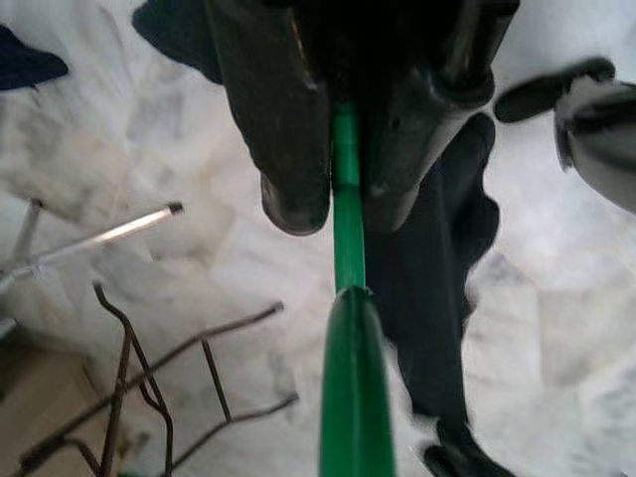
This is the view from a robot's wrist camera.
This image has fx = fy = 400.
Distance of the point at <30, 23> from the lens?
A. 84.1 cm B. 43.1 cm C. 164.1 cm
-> A
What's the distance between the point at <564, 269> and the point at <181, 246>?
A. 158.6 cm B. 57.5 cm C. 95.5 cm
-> C
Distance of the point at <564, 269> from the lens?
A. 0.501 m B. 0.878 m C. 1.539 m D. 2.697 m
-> B
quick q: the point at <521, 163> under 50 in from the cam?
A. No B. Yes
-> B
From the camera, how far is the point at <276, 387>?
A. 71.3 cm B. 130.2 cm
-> B
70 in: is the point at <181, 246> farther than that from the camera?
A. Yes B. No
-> B
